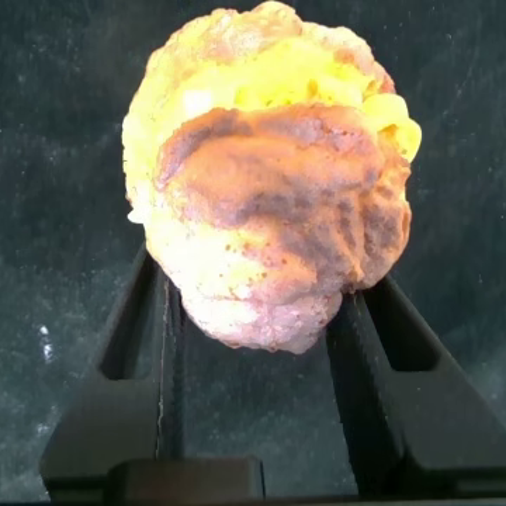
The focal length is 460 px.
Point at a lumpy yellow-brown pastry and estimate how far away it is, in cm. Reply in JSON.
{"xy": [270, 131], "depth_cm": 7.4}
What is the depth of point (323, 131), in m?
0.074
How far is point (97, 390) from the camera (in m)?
0.074
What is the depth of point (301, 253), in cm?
7.6
